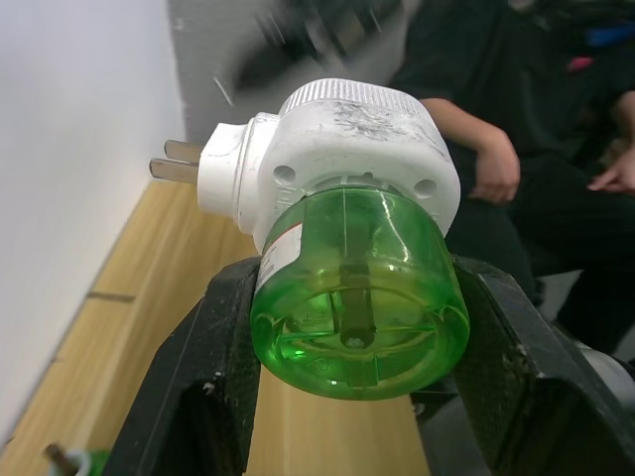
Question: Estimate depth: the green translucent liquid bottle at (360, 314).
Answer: About 7.0 centimeters

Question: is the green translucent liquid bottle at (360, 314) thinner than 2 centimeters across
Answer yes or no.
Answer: No

